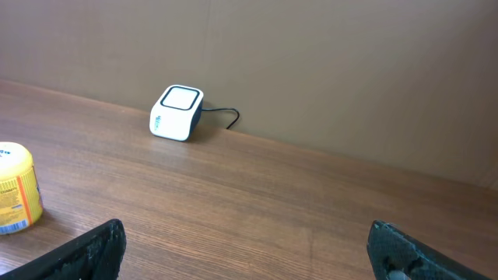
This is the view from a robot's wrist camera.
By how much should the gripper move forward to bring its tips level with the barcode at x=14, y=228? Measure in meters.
0.138 m
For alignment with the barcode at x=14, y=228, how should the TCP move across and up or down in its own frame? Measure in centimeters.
25.8 cm left / 13.4 cm down
